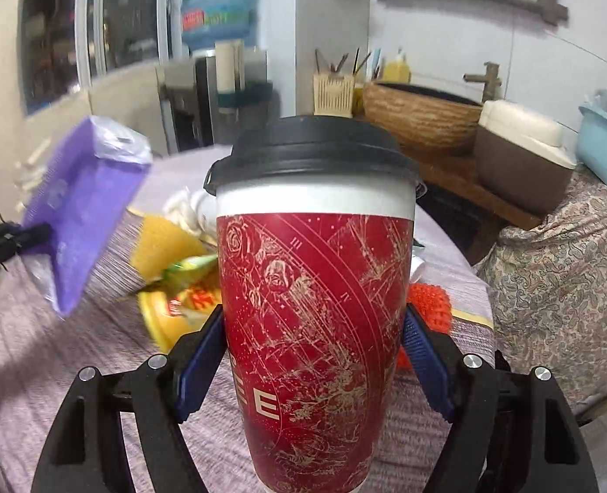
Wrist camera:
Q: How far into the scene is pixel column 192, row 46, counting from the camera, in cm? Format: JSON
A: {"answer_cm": 71.9}
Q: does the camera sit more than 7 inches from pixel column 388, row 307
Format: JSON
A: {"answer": false}
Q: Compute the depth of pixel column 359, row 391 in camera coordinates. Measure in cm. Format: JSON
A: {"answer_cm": 8.1}
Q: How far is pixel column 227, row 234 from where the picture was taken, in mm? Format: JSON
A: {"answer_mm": 84}
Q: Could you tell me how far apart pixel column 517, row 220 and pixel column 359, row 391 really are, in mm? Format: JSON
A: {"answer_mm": 544}
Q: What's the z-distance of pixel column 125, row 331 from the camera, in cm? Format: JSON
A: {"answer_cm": 23.6}
